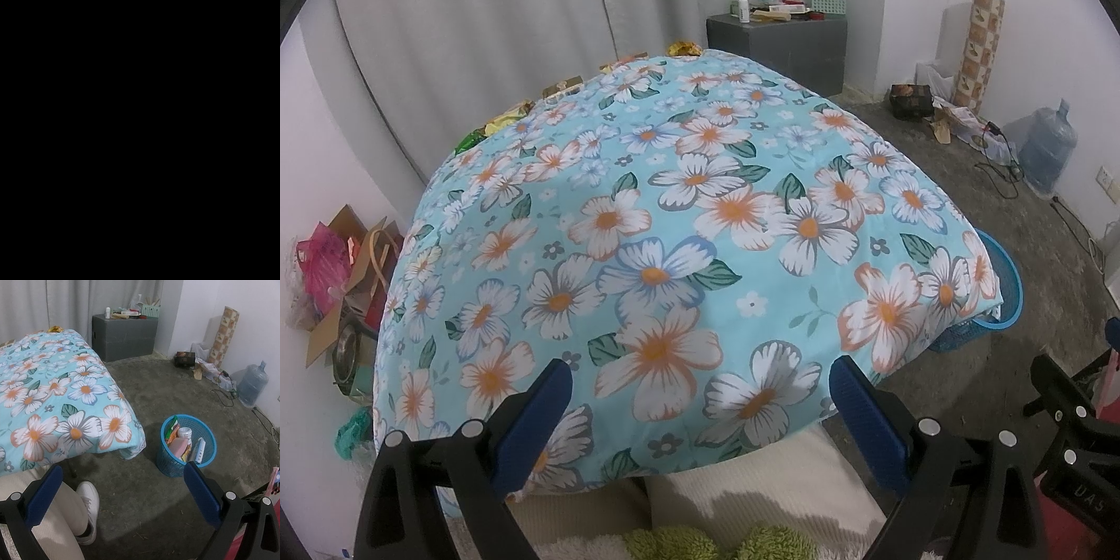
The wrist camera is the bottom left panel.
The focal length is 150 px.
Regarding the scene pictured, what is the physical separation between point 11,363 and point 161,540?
0.86 meters

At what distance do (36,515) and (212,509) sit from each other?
96mm

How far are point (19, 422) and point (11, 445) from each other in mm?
40

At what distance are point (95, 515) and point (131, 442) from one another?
0.46 meters

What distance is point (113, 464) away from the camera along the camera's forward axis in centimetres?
70.2

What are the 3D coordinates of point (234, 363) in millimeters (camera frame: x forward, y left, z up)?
(1348, -1061, 614)

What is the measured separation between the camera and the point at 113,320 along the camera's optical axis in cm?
102.3

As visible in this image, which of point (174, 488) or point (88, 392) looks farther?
point (174, 488)

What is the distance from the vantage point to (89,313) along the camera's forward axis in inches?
41.05

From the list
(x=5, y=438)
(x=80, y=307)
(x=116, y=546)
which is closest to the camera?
(x=5, y=438)

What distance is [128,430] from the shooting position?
9.39 inches

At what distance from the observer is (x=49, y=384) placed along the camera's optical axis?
251 millimetres

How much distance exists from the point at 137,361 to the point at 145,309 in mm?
546

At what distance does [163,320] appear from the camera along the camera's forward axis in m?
1.30

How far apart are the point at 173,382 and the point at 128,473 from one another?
865mm

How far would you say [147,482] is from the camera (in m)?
0.67

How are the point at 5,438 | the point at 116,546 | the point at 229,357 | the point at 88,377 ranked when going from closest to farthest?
the point at 5,438 → the point at 88,377 → the point at 116,546 → the point at 229,357

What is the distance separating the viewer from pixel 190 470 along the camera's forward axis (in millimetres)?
100

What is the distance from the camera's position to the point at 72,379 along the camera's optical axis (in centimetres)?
27.1

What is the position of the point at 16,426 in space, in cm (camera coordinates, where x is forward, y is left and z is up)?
(17.2, 18.7, -0.9)

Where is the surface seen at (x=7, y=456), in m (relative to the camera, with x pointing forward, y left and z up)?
(0.152, 0.191, -0.054)

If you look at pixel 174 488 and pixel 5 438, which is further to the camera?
pixel 174 488

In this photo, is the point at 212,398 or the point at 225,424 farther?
the point at 212,398
